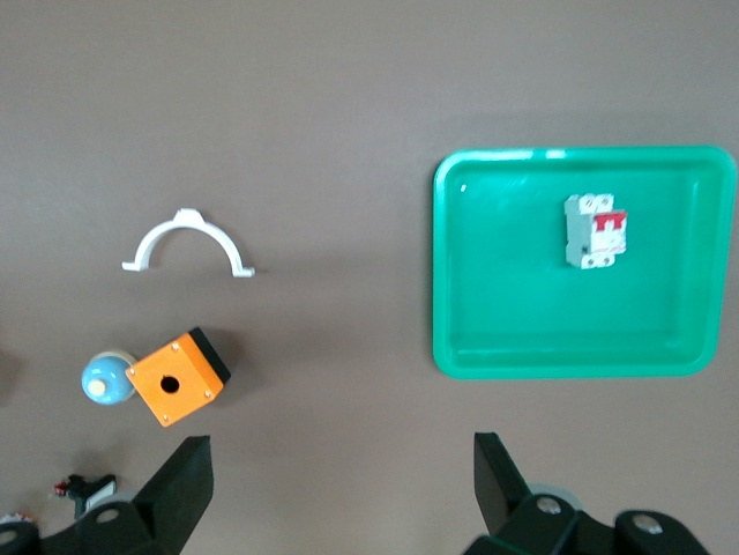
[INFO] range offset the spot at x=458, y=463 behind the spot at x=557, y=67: 85 millimetres
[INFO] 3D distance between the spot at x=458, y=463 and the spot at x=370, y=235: 316 millimetres
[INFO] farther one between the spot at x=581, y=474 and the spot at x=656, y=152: the spot at x=581, y=474
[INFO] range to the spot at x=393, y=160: 513 millimetres
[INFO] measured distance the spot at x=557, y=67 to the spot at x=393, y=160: 208 millimetres
